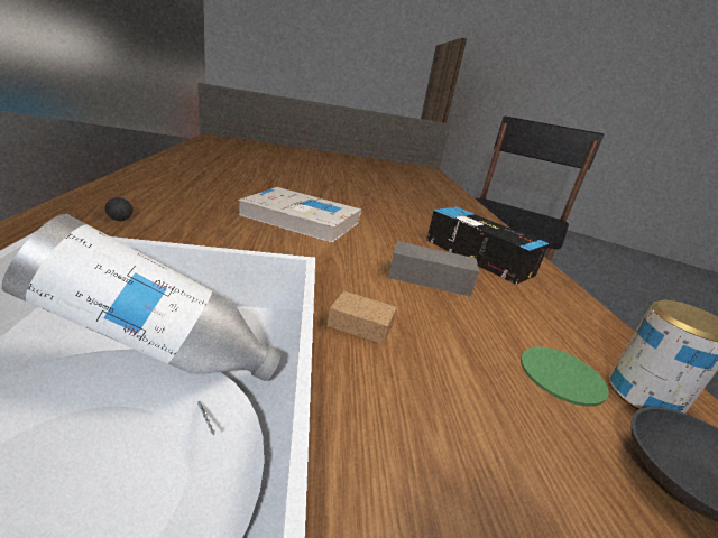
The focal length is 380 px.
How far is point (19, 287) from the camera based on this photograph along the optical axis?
0.841 feet

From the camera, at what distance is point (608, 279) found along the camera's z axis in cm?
243.5

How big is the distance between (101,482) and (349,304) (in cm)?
28.1

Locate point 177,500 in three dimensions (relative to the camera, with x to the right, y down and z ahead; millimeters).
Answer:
(-120, 153, 248)

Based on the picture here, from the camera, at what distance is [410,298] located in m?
0.55

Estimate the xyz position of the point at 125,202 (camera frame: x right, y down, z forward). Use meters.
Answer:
(-0.388, -0.111, 0.624)

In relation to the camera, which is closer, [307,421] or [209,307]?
[307,421]

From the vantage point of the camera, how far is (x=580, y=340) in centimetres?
52.2

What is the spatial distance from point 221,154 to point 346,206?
2.057 feet

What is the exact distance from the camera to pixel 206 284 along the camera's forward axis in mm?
446

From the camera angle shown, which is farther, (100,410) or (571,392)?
(571,392)

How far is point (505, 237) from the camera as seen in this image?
0.67m

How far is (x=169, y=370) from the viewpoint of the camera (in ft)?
1.09

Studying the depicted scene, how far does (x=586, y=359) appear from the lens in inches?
19.00

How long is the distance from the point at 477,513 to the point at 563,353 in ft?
0.90

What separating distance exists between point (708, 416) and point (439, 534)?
0.37 m
